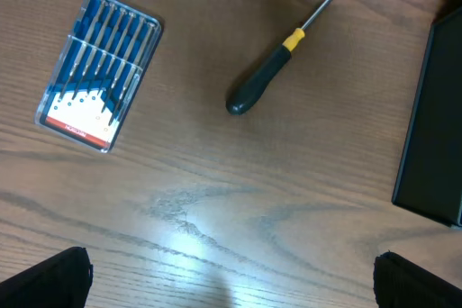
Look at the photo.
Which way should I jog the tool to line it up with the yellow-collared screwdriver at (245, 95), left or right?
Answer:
Right, as far as I can tell.
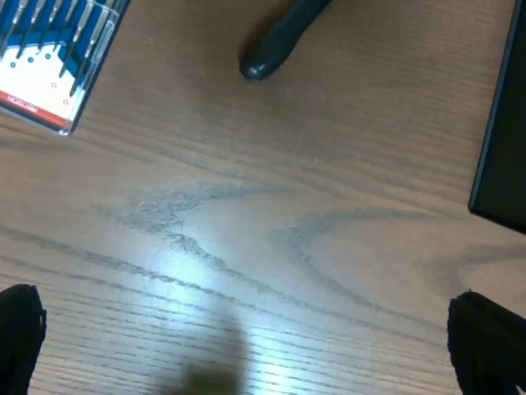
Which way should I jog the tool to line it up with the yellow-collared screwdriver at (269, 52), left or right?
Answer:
Right, as far as I can tell.
